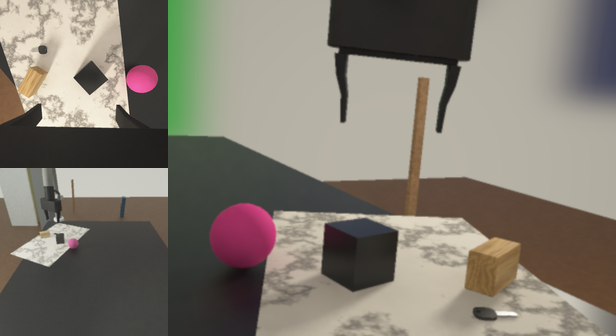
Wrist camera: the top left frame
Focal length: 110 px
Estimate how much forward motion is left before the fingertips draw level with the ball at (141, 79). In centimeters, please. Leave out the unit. 9.7
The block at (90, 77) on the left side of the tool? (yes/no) No.
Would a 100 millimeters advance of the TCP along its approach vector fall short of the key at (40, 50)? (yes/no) Yes.
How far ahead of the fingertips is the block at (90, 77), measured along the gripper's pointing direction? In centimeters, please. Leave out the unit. 10.4
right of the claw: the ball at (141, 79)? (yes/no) Yes.
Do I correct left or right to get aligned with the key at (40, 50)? left
